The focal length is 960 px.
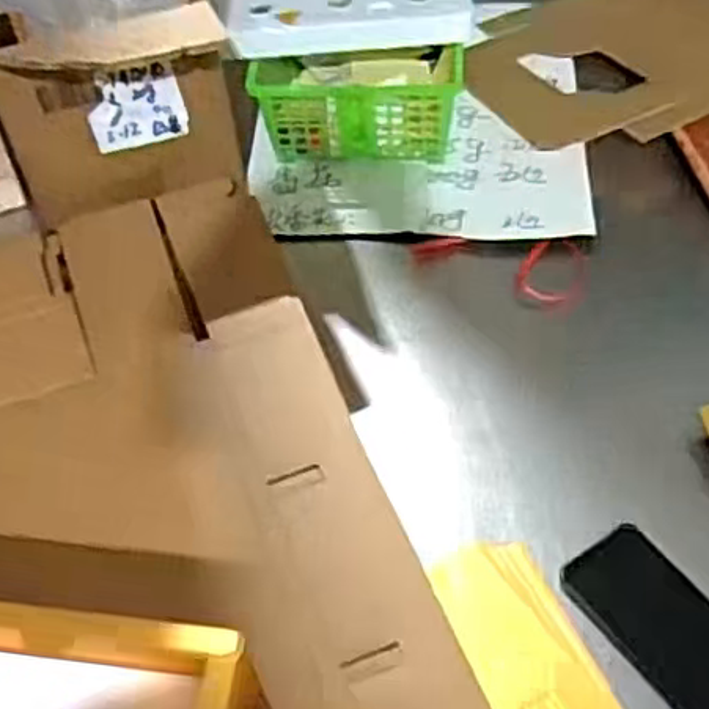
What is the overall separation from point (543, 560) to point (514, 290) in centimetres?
27.3

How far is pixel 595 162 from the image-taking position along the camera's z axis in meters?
0.959

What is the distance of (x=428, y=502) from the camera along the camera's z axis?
722mm

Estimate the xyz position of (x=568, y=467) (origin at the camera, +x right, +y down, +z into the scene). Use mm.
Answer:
(175, 93, 778)

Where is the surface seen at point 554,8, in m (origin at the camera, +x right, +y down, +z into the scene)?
(0.231, -0.399, 1.117)

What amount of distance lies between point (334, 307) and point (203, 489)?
0.263 meters

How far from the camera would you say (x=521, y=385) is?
2.708 feet

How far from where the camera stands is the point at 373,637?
59.2cm

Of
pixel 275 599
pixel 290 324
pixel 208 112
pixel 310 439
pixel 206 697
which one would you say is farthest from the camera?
pixel 208 112

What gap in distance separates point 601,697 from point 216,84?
60.0 cm

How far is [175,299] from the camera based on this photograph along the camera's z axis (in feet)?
2.547

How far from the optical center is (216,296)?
2.592 feet

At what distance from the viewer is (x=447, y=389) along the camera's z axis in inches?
32.11

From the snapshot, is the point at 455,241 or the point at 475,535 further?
the point at 455,241

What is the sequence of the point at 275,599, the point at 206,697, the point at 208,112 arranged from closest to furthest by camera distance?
the point at 206,697, the point at 275,599, the point at 208,112

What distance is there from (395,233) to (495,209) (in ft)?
0.333

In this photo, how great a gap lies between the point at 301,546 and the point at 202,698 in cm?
15.7

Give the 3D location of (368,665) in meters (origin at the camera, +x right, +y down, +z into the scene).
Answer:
(0.009, 0.191, 0.581)

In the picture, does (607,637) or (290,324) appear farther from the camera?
(290,324)

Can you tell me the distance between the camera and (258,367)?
28.67 inches

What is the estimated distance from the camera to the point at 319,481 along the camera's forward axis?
66.5cm

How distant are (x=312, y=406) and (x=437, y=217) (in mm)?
311

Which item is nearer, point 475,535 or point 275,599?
point 275,599
